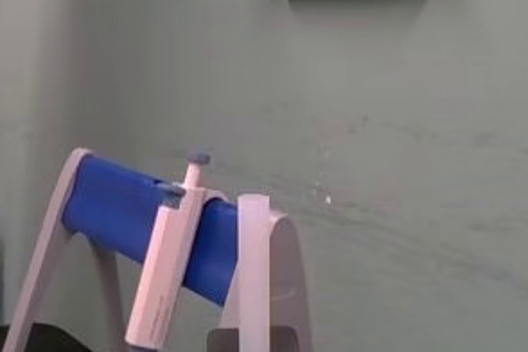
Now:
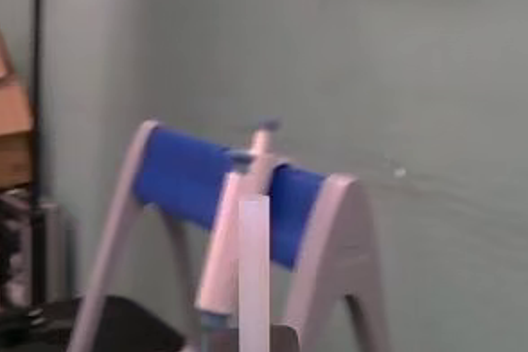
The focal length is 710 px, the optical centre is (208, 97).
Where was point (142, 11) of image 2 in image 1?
[75, 32]
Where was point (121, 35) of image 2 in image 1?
[53, 54]
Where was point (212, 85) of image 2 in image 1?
[145, 108]
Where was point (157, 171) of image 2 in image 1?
[87, 200]
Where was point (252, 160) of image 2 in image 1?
[183, 194]
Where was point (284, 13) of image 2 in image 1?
[218, 39]
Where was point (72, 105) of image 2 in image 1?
[1, 124]
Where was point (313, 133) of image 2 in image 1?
[244, 160]
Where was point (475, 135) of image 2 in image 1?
[400, 166]
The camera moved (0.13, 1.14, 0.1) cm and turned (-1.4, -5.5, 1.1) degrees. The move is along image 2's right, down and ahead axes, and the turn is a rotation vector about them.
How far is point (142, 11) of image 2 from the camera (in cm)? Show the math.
In image 1: (75, 32)
Lens distortion: small
Without the rotation = (75, 32) rotated by (1.4, 5.5, -1.1) degrees = (143, 17)
Parallax in y = 17 - 11 = 6 px, too small to triangulate
Estimated depth ≈ 145.8 cm
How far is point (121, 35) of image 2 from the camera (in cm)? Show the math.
In image 1: (53, 54)
Lens distortion: small
Without the rotation = (53, 54) rotated by (1.4, 5.5, -1.1) degrees = (122, 40)
Parallax in y = 40 - 35 = 5 px, too small to triangulate
Estimated depth ≈ 154.0 cm
